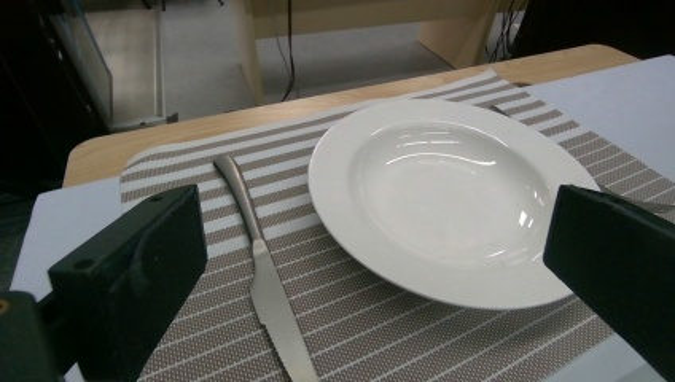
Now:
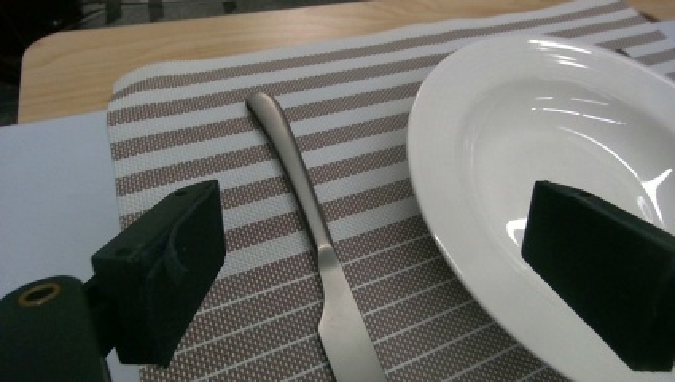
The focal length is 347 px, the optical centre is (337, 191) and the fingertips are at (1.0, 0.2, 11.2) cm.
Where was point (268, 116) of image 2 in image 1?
[227, 169]
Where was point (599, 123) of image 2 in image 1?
[443, 145]
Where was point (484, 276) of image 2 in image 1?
[357, 241]
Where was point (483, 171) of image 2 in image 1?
[371, 188]
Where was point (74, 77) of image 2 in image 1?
[101, 162]
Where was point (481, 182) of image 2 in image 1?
[371, 194]
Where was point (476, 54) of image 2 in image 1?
[361, 115]
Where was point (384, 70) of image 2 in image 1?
[313, 135]
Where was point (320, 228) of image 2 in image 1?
[256, 231]
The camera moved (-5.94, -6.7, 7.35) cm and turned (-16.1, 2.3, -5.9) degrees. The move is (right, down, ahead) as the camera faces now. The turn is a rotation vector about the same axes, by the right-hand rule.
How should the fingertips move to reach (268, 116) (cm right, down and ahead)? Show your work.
Match in image 1: (227, 169)
Lens distortion: small
With the camera's turn undone = (227, 169) rotated by (16.1, -2.3, 5.9) degrees = (212, 52)
Disparity in y = 52 − 116 = -64 px
Pixels from centre = 52 − 191 = -139 px
Depth = (focal length × move down − pixels from centre × move ahead) ÷ disparity = (347 × (-6.7) − (-139) × 7.35) ÷ (-64) = (-2324.9 − (-1021.65)) ÷ (-64) = -1303.25 ÷ (-64) = 20.4 cm
Right of the camera = (x − centre x) × depth ÷ focal length = (268 − 337) × 20.4 ÷ 347 = -4.1 cm
Down from the camera = (y − centre y) × depth ÷ focal length = (116 − 191) × 20.4 ÷ 347 = -4.4 cm
Offset = (right, down, depth) − fingertips = (-4.1, -4.4, 20.4) − (1.0, 0.2, 11.2) = (-5.1, -4.6, 9.2) cm
Would the fingertips close on that exact spot? no
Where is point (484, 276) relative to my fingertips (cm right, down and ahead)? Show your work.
Match in image 1: (357, 241)
Lens distortion: small
With the camera's turn undone = (357, 241) rotated by (16.1, -2.3, 5.9) degrees = (343, 144)
Disparity in x = 343 − 484 = -141 px
Pixels from centre = 343 − 337 = 6 px
Depth = (focal length × move right − pixels from centre × move ahead) ÷ disparity = (347 × (-5.94) − 6 × 7.35) ÷ (-141) = (-2061.18 − 44.1) ÷ (-141) = -2105.28 ÷ (-141) = 14.9 cm
Right of the camera = (x − centre x) × depth ÷ focal length = (484 − 337) × 14.9 ÷ 347 = 6.3 cm
Down from the camera = (y − centre y) × depth ÷ focal length = (276 − 191) × 14.9 ÷ 347 = 3.6 cm
Offset = (right, down, depth) − fingertips = (6.3, 3.6, 14.9) − (1.0, 0.2, 11.2) = (5.3, 3.4, 3.7) cm
Would the fingertips close on that exact spot? no
